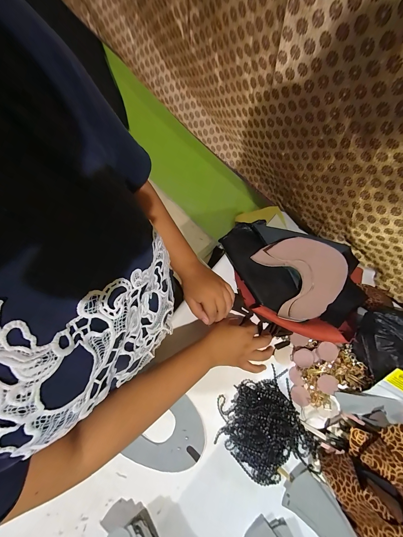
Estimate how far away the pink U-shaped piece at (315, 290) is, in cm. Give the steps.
Endpoints: (283, 239), (320, 316)
Real span ≈ 17.2 cm
Span in the image = √((320 − 283)² + (316 − 239)²) = 85 px
Focal length ≈ 220 px
Depth = focal length × real span / span in the image = 220 × 17.2 / 85 = 44.5 cm
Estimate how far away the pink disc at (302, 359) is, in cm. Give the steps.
Endpoints: (292, 358), (314, 358)
Real span ≈ 4.2 cm
Span in the image = 314 − 292 = 22 px
Depth = focal length × real span / span in the image = 220 × 4.2 / 22 = 42.0 cm
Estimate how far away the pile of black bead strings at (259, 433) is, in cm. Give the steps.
Endpoints: (235, 386), (280, 479)
Real span ≈ 18.3 cm
Span in the image = √((280 − 235)² + (479 − 386)²) = 103 px
Depth = focal length × real span / span in the image = 220 × 18.3 / 103 = 39.1 cm
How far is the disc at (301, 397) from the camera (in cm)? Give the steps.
Endpoints: (301, 386), (301, 407)
Real span ≈ 4.0 cm
Span in the image = 407 − 386 = 21 px
Depth = focal length × real span / span in the image = 220 × 4.0 / 21 = 41.9 cm
